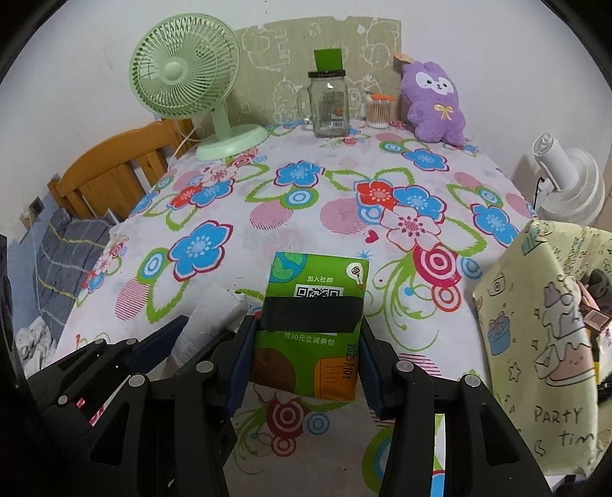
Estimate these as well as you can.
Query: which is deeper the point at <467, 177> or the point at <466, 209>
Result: point at <467, 177>
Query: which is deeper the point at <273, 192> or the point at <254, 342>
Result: point at <273, 192>
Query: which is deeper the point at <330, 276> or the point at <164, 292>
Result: point at <164, 292>
